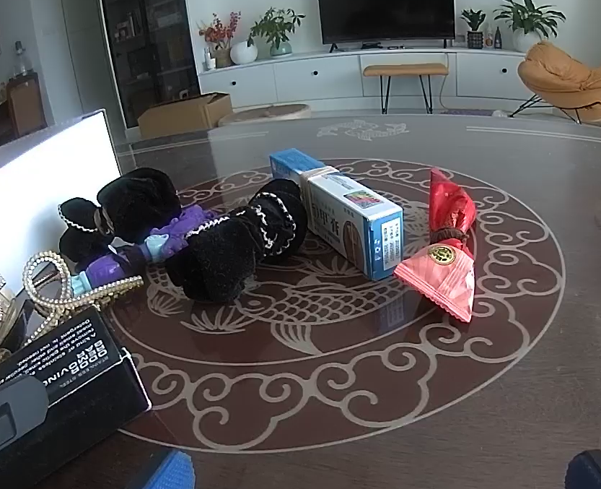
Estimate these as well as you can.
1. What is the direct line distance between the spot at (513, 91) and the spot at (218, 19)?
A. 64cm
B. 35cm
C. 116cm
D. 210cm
D
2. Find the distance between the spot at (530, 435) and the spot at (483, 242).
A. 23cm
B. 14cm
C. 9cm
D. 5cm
B
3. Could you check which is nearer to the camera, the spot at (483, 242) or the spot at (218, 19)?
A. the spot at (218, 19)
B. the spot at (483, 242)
B
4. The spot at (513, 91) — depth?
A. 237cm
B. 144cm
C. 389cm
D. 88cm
A
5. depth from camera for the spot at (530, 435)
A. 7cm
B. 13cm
B
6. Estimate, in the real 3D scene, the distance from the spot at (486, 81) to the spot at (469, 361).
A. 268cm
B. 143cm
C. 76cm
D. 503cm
A
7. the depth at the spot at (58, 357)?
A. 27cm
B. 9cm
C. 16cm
C
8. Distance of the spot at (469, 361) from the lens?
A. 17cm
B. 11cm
A
